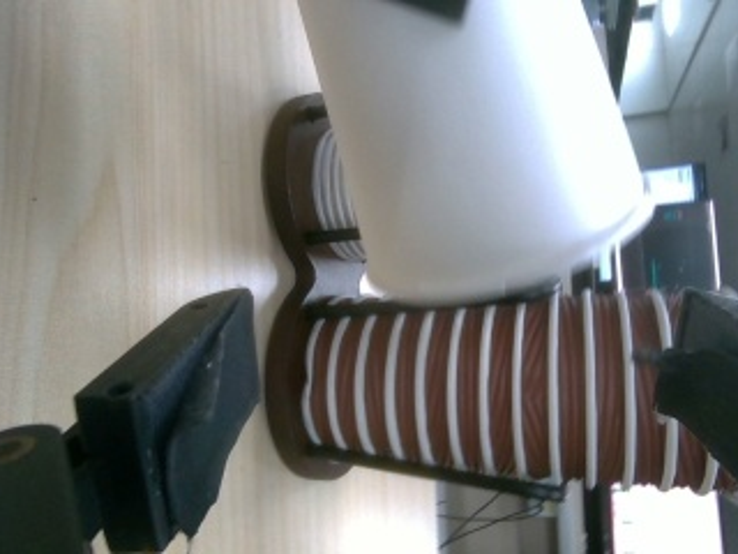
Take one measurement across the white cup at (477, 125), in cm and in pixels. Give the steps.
True size ≈ 6.4 cm
Endpoints: (343, 162), (612, 90)
Size in pixels = √((612 - 343)² + (162 - 90)²) = 278 px
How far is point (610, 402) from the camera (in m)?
0.189
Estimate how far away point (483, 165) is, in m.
0.104
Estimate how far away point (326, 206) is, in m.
0.253
